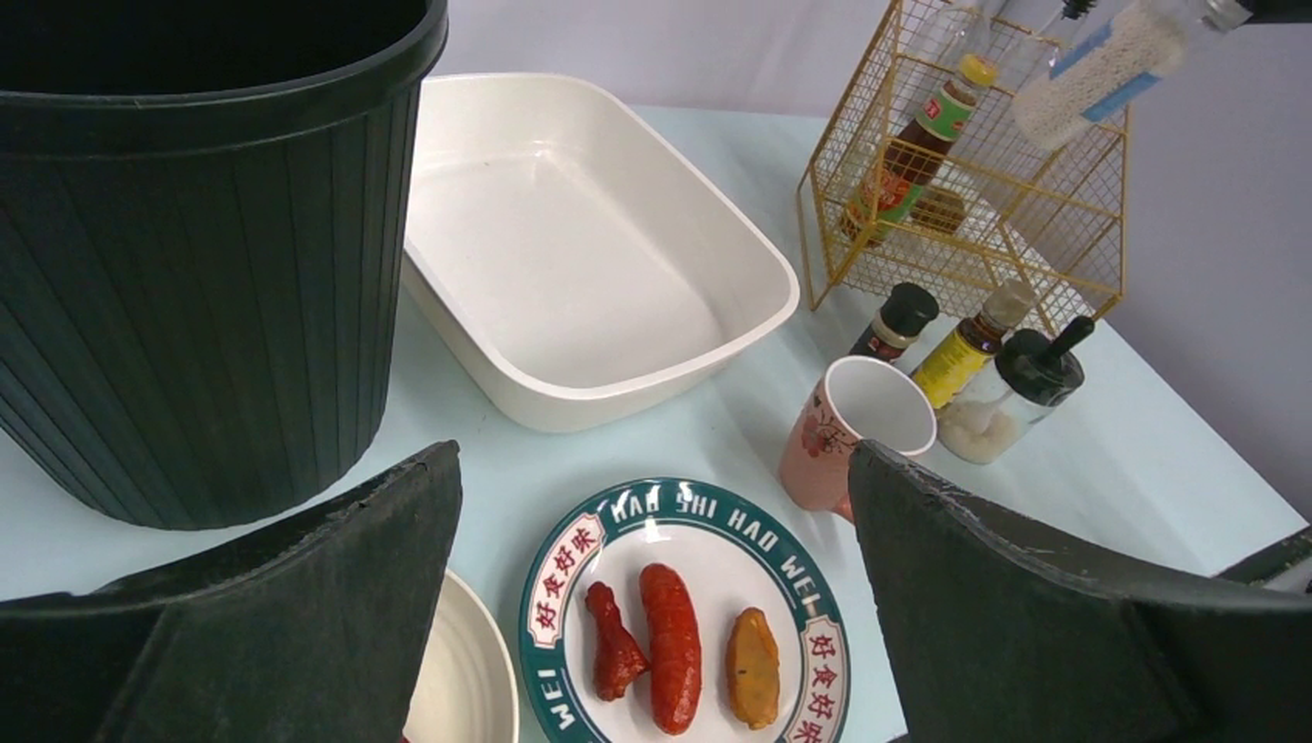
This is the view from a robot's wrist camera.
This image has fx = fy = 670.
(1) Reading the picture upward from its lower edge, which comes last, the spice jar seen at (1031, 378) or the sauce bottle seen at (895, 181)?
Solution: the sauce bottle
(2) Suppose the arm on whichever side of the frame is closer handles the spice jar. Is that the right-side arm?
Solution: yes
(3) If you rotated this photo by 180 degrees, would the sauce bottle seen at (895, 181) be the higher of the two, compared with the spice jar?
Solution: no
